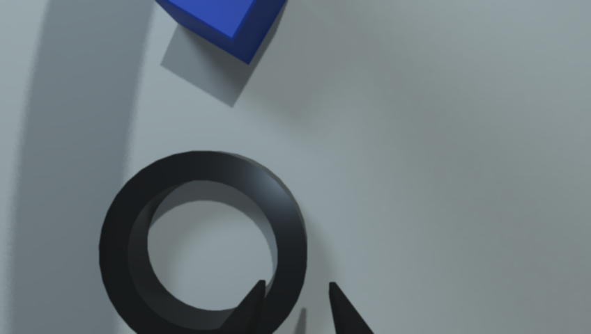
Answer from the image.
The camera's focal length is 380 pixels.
Question: side-to-side offset of the roll of tape located at (132,255) from fingertips
A rough figure will do. Answer in a sentence.
Answer: Relative to the jaws, the side-to-side position of the roll of tape located at (132,255) is 0.09 m to the left.

Question: Quick sanity check: is the spot at pixel (554,186) closer than 0.3 m to the end effector tips? Return a boolean.
Answer: True

Question: Say whether I should move up or down, in my camera's view, to point at the spot at pixel (33,170). Answer in a sentence.
Answer: As shown by the wrist cam, the gripper reaches the spot at pixel (33,170) in aim by moving up.

Question: Please estimate how far the roll of tape located at (132,255) lies ahead of the gripper tips along its pointing axis. A rough figure will do. Answer in a sentence.
Answer: Only counting the approach direction, the roll of tape located at (132,255) is forward of the fingertip plane by 0.05 m.

Question: Along the gripper's pointing direction, how far is the fingertip plane from the spot at pixel (515,252)? A rough figure will do. Answer in a sentence.
Answer: Looking down the gripper's axis, the fingertips are behind the spot at pixel (515,252) by 0.06 m.

Question: The spot at pixel (515,252), relative to the gripper: left side or right side? Answer in a sentence.
Answer: Relative to the end effector, the spot at pixel (515,252) falls on the right.

Question: Sideways move to line up with the spot at pixel (33,170), please. A rough figure will do. Answer in a sentence.
Answer: Compared with the fingertips, the spot at pixel (33,170) sits off to the side by 0.15 m to the left.

